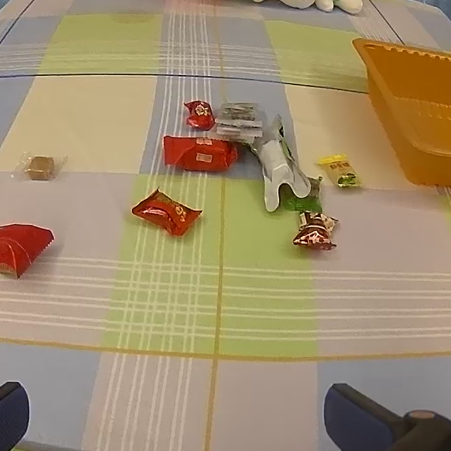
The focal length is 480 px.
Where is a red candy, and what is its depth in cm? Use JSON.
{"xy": [167, 212], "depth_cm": 37.3}
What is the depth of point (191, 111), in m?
0.465
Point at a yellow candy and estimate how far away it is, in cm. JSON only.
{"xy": [340, 171], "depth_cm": 41.6}
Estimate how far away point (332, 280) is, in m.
0.359
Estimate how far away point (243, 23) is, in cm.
61.6
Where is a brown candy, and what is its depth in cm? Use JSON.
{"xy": [42, 168], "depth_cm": 41.3}
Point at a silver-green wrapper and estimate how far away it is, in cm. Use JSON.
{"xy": [278, 167], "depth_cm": 39.8}
